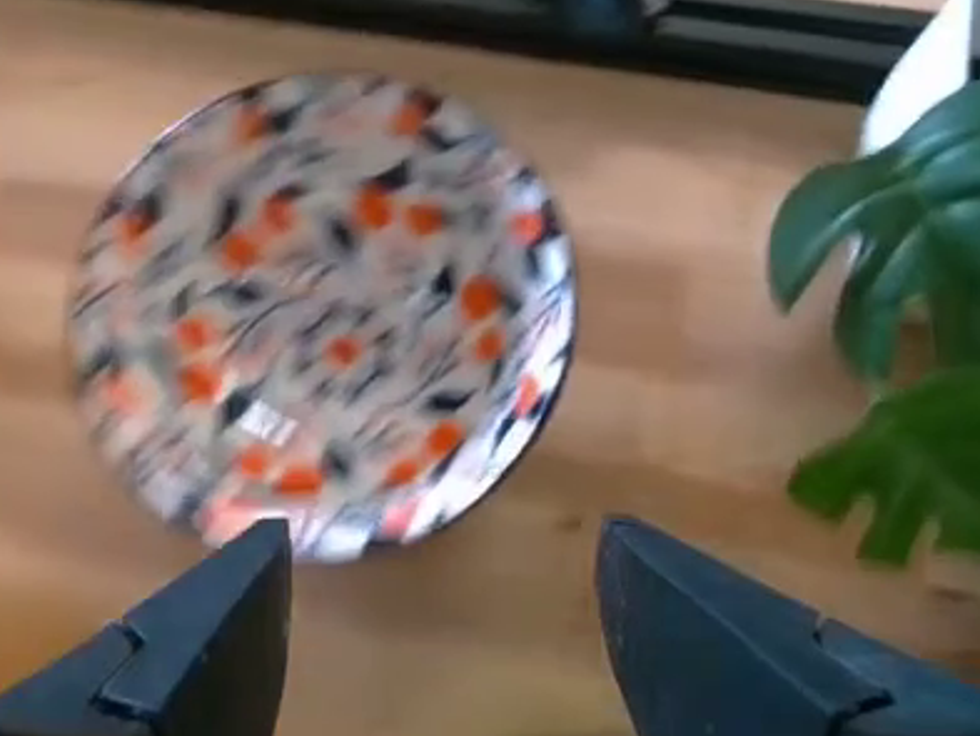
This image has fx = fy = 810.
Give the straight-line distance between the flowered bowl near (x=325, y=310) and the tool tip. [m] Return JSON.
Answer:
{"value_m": 0.115}
